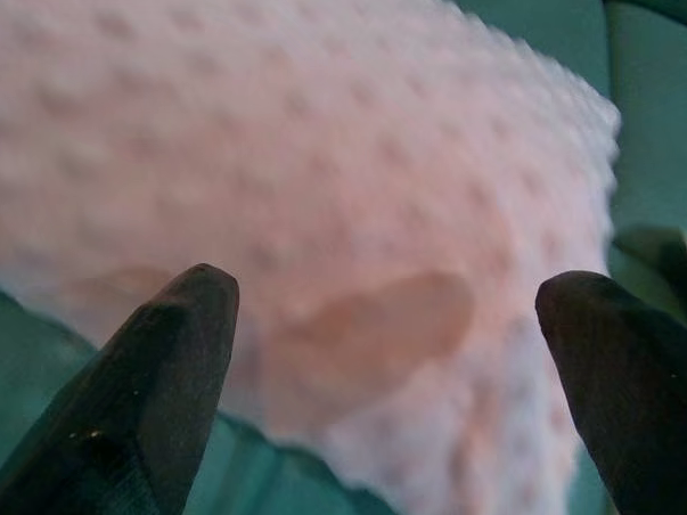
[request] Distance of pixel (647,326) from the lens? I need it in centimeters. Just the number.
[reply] 7.1
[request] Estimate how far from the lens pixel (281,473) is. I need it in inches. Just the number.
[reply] 6.5
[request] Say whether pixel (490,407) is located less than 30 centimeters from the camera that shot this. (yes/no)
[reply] Yes.
